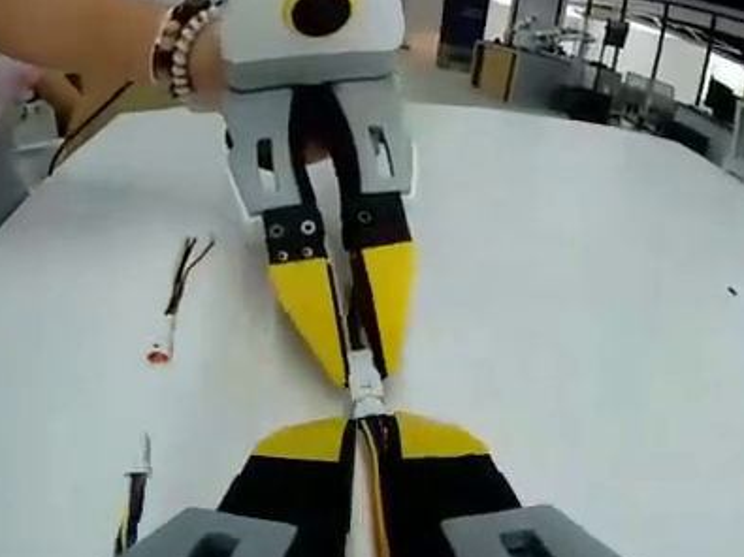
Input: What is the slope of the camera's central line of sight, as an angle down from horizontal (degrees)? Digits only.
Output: 37
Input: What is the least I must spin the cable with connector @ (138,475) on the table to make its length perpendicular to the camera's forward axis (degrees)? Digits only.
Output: 89
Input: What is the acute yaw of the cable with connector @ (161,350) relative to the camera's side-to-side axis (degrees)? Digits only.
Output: 80
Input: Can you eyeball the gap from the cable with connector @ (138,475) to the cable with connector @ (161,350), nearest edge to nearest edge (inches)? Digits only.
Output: 1.5
